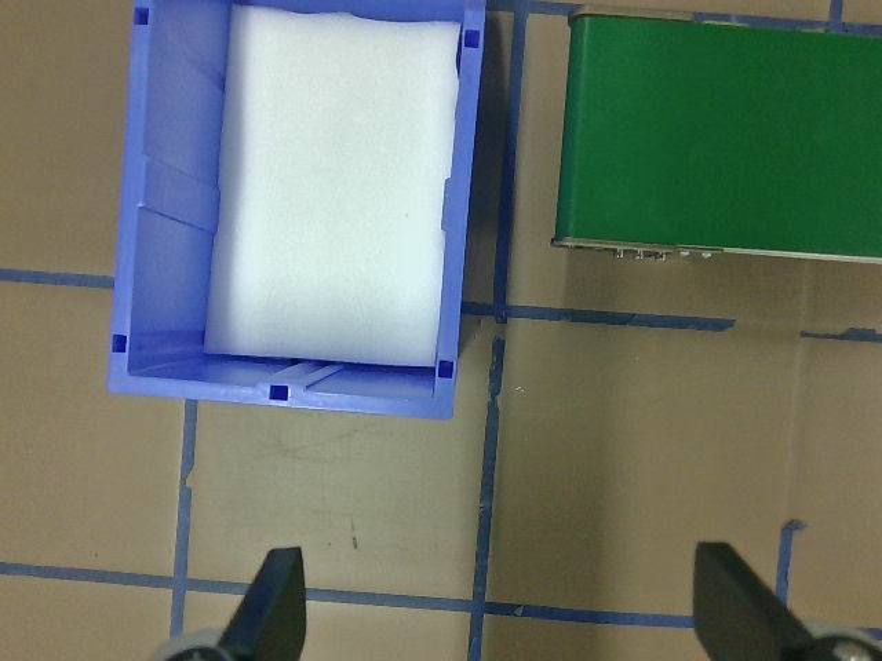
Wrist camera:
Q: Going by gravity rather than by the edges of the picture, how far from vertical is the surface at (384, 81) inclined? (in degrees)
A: 89
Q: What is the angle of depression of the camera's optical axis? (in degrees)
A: 88
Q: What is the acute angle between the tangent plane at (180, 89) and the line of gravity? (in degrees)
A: 2
